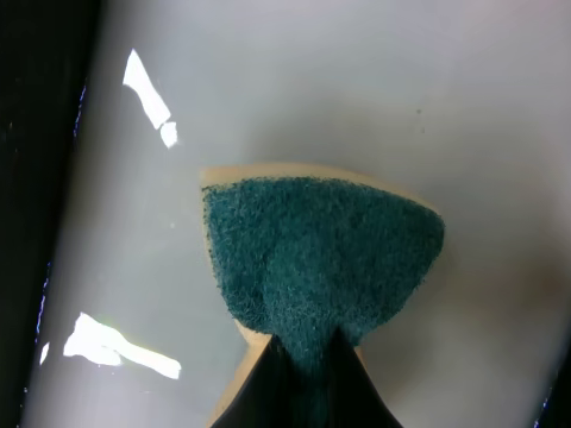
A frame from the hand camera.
Query: What is the direct line distance between the spot at (33,94) and the spot at (292,196)?
A. 0.07 metres
B. 0.04 metres
C. 0.13 metres
D. 0.02 metres
Result: A
Query: Estimate the distance between the camera and the spot at (292,196).
A. 0.15 metres
B. 0.09 metres
Result: B
Query: Tell me the distance from the camera to the spot at (132,226).
A. 0.12 metres
B. 0.08 metres
Result: A
Query: How far is the spot at (290,174) from me, looking through this camera?
A. 0.12 metres
B. 0.21 metres
Result: A
Query: Please report the distance between the lens and the spot at (13,140).
A. 0.10 metres
B. 0.06 metres
C. 0.17 metres
Result: A
Query: Camera-to-spot at (251,215) range?
A. 0.05 metres
B. 0.09 metres
Result: B
